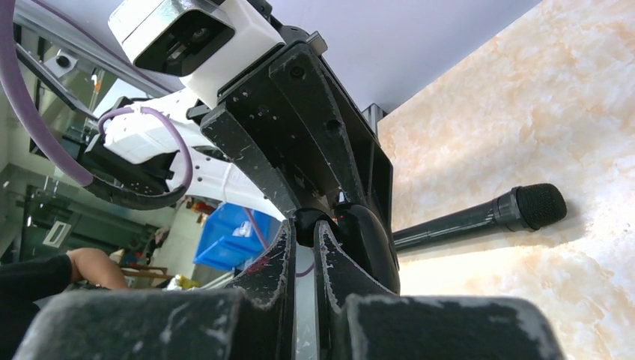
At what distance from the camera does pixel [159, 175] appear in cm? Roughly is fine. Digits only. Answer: 46
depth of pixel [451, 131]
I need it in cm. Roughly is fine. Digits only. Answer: 51
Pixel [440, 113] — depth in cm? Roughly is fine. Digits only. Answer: 55
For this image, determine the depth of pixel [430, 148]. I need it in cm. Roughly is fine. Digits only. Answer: 54
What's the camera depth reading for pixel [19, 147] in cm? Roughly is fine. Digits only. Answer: 424
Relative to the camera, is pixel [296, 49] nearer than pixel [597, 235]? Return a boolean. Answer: true
